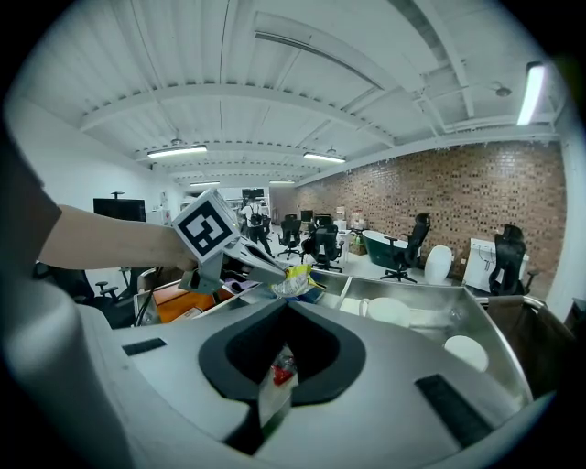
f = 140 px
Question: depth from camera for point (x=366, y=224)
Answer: 134.8 inches

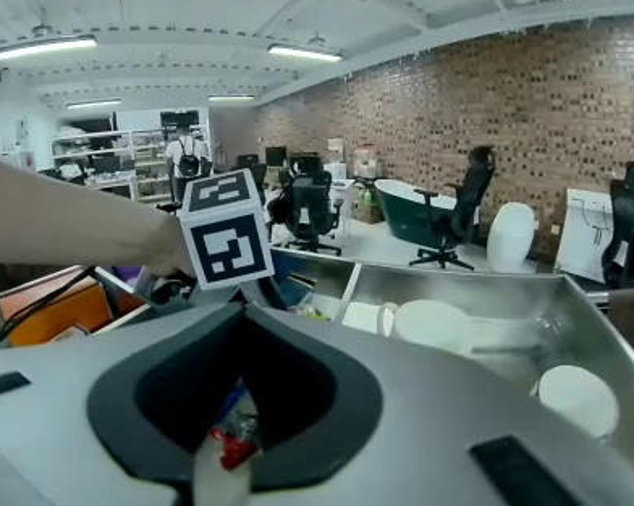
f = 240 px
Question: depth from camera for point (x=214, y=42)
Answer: 85.4 inches

